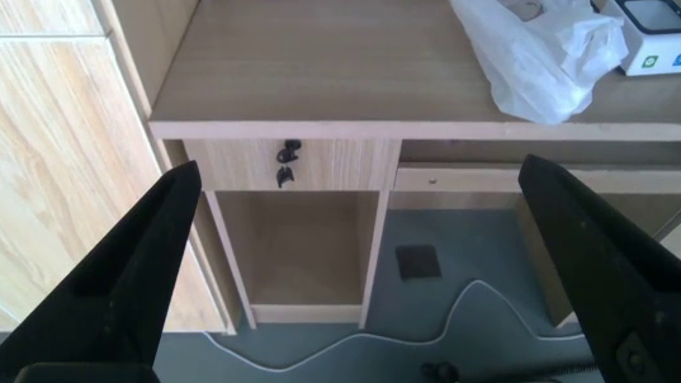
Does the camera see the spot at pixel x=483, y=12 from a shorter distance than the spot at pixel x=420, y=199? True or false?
True
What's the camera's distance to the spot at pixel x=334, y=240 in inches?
40.2 inches
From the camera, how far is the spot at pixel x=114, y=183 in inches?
21.2 inches
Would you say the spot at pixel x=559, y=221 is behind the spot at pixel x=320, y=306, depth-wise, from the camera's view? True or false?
False
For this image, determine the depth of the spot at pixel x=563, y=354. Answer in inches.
39.4 inches
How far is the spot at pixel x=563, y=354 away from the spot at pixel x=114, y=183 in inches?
40.6 inches
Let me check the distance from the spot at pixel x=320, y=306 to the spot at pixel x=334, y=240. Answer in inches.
6.7 inches
